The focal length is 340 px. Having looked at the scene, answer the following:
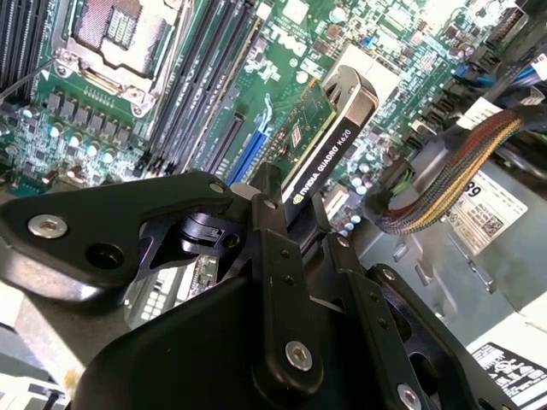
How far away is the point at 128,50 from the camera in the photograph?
0.750 feet

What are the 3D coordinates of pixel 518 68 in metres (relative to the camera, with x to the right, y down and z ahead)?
(0.140, -0.078, 0.191)

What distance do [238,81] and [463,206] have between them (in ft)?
0.570

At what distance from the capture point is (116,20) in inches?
8.63

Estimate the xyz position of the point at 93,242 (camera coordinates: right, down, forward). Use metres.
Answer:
(-0.035, 0.007, 0.067)

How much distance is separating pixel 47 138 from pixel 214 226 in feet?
0.758

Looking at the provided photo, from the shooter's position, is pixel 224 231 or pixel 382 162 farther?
pixel 382 162

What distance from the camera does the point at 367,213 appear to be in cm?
23.2

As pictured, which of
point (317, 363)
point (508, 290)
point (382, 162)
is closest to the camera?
point (317, 363)

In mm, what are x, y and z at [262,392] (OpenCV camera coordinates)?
(-2, 34, 60)

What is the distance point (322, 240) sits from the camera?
0.412 ft

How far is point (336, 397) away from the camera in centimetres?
6.6

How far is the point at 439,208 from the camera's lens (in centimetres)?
20.2

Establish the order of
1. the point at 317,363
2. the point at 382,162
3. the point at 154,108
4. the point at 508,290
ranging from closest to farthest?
the point at 317,363 → the point at 508,290 → the point at 154,108 → the point at 382,162

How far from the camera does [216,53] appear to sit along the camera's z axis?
0.757 ft

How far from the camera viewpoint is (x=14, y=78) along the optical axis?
0.782ft

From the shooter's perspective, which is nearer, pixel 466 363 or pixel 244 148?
pixel 466 363

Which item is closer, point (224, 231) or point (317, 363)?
point (317, 363)

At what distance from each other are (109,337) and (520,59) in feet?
0.799

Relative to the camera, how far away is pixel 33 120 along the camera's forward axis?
0.831 ft

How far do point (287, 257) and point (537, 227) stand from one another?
0.495 feet

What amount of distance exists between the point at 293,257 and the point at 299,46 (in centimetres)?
18.5

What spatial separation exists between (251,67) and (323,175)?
0.457 feet
